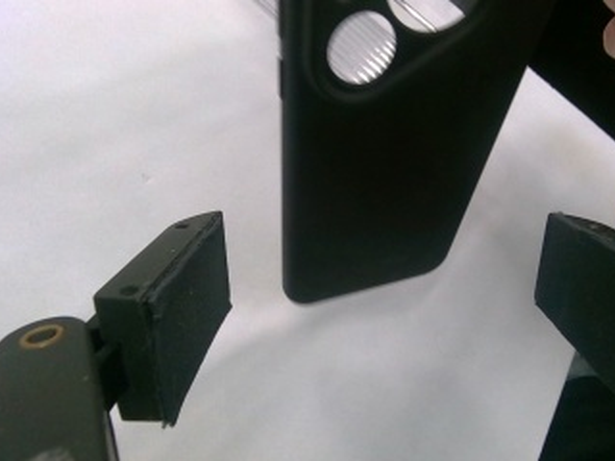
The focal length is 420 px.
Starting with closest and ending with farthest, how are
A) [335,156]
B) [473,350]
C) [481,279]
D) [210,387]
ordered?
[335,156] < [210,387] < [473,350] < [481,279]

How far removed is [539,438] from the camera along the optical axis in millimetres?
214

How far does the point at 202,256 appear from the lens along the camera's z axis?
0.090 meters

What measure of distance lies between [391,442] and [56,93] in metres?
0.242

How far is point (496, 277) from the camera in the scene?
26.1cm

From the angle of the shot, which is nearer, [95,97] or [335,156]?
[335,156]

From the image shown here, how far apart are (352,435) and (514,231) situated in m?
0.187

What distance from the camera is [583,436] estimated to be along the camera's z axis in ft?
0.771

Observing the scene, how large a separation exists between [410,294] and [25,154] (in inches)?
8.07

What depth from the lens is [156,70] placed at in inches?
10.02

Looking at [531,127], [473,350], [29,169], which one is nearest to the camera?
[29,169]

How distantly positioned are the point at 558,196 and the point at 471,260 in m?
0.127

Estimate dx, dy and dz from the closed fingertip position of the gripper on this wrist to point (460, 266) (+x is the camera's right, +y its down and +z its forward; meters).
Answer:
(0.077, 0.016, 0.144)

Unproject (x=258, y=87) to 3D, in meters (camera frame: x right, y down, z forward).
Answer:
(-0.032, -0.094, 0.275)

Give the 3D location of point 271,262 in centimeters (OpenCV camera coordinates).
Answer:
(-1.8, 1.6, 21.5)

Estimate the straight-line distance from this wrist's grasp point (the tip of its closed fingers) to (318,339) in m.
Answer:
0.103

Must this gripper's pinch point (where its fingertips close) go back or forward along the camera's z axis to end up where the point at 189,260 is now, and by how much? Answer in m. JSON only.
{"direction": "back", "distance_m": 0.028}

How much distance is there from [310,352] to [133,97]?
0.559ft

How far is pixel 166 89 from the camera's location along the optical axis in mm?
250

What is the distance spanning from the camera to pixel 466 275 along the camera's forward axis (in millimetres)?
253

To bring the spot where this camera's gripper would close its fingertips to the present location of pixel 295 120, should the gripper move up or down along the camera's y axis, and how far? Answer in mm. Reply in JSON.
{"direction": "up", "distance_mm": 36}

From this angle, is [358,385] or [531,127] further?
[531,127]

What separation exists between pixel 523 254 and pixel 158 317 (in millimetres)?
273

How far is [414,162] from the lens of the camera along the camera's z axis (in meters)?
0.135

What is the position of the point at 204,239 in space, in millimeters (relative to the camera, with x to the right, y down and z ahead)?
(-22, 2, 92)

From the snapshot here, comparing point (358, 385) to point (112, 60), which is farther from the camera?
point (112, 60)

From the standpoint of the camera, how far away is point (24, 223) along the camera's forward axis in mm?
187
